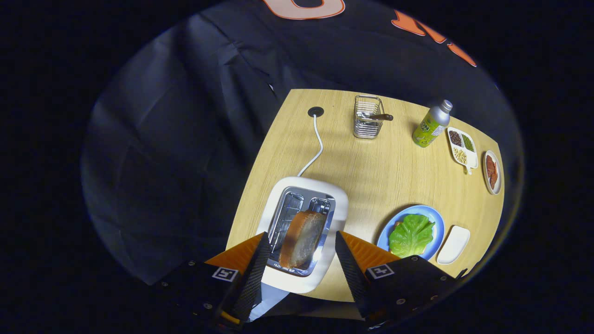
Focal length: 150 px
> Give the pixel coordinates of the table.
371,172
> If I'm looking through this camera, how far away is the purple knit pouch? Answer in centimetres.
not in frame
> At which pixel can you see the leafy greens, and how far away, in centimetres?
411,235, 25.5 cm
